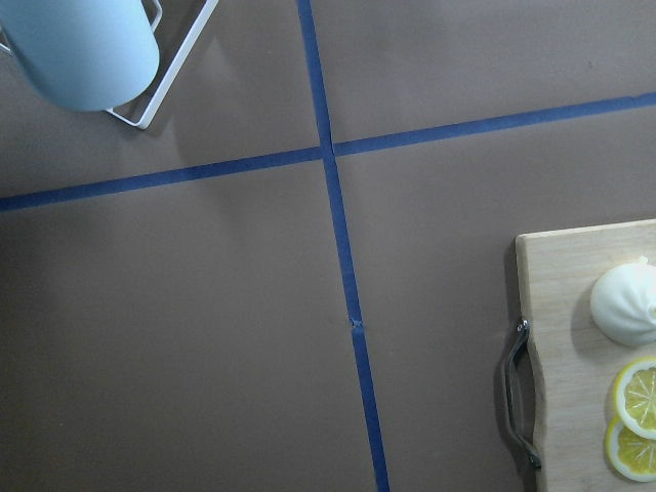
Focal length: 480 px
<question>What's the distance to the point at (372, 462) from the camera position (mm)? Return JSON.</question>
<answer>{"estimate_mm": 374}</answer>
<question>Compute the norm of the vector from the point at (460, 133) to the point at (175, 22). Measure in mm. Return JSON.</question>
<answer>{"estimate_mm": 228}</answer>
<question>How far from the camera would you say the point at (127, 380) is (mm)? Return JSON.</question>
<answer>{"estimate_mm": 368}</answer>
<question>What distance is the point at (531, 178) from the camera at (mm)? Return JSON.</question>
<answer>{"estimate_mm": 362}</answer>
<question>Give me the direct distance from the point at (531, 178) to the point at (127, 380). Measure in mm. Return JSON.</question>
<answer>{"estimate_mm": 346}</answer>
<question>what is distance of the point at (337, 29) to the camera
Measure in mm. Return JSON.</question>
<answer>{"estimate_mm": 355}</answer>
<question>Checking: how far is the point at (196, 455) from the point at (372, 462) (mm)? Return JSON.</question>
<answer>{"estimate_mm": 138}</answer>
